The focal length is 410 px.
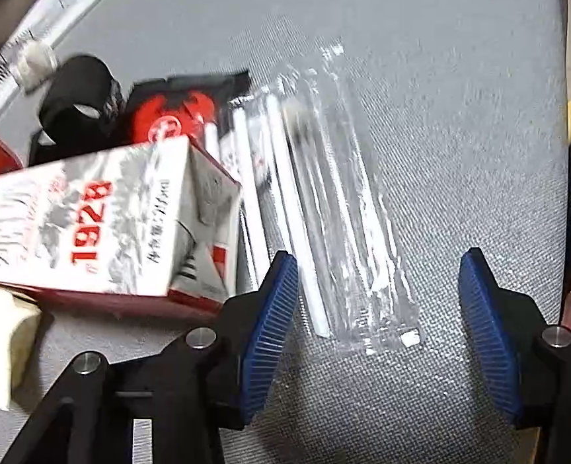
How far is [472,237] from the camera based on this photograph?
5.05 inches

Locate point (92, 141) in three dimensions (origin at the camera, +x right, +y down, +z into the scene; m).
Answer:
(-0.092, -0.037, 0.171)

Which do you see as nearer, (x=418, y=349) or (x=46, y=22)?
(x=418, y=349)

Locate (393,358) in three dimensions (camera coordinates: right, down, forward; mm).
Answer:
(32, 41, 120)

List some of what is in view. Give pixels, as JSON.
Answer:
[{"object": "clear plastic wrapper", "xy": [338, 219]}]

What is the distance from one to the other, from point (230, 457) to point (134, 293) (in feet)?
0.209

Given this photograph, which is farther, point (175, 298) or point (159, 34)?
point (159, 34)

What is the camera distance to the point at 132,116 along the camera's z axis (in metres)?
0.189

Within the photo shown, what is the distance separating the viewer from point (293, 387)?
0.412 feet

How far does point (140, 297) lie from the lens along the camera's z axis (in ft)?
0.345

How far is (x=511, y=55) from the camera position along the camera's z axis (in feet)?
0.510

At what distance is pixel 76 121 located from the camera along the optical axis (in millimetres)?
162

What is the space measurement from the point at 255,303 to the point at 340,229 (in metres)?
0.054

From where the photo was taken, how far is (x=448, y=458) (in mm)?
103

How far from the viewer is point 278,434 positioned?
4.75 inches

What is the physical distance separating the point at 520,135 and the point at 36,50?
31.4cm

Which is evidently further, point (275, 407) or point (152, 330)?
point (152, 330)
